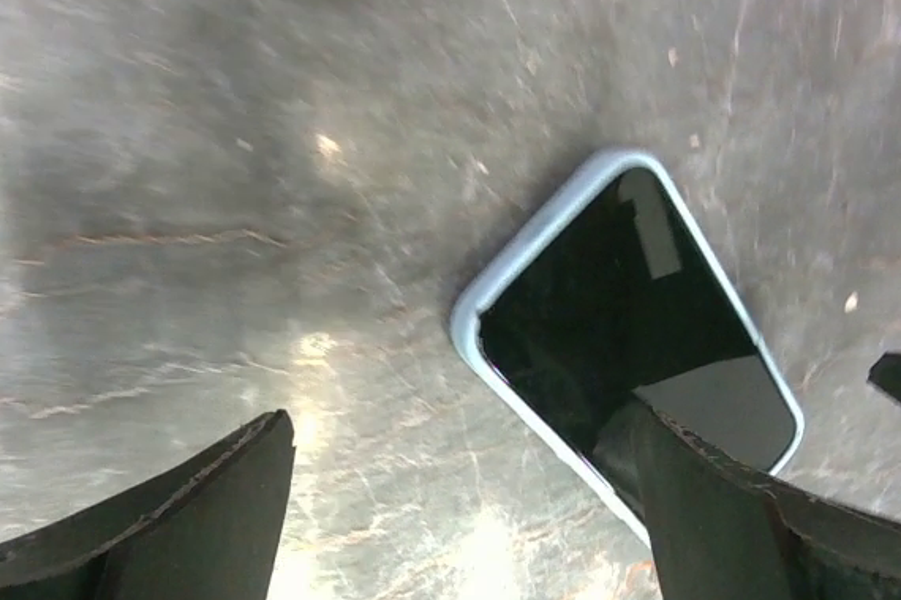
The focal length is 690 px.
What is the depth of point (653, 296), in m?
0.199
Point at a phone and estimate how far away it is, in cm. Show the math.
Location: (598, 318)
Edges: (550, 446), (725, 274)
Apparent span = √((725 - 550)² + (446 - 274)²) = 245 px
Real span ≈ 7.5 cm
Depth = focal length × real span / apparent span = 690 × 7.5 / 245 = 21.1 cm
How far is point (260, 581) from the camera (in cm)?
12.6
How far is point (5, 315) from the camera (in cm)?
13.8
